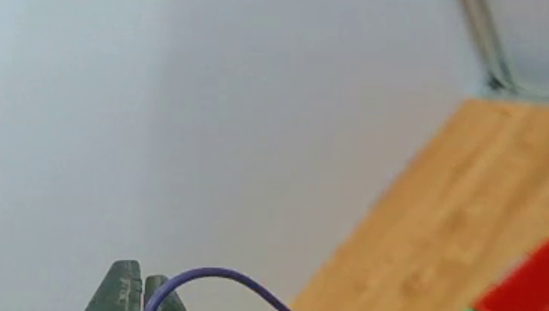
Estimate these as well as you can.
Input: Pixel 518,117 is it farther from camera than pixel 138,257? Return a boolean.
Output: true
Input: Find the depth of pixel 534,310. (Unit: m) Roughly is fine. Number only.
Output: 0.79
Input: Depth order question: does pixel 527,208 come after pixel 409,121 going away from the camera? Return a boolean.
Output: false
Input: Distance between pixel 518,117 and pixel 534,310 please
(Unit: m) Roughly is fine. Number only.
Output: 0.38
